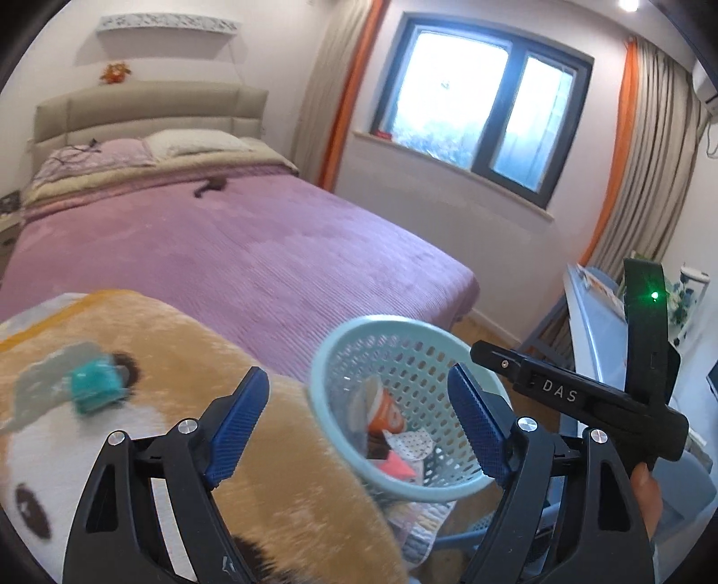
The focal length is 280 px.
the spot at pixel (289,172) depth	1.705 m
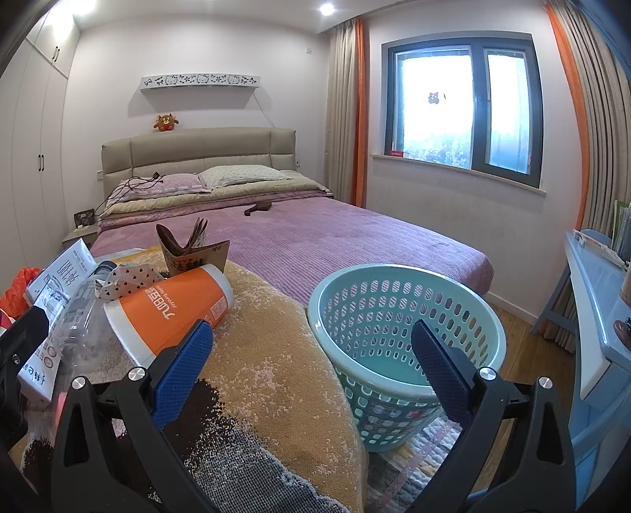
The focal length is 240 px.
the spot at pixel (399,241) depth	1.054 m
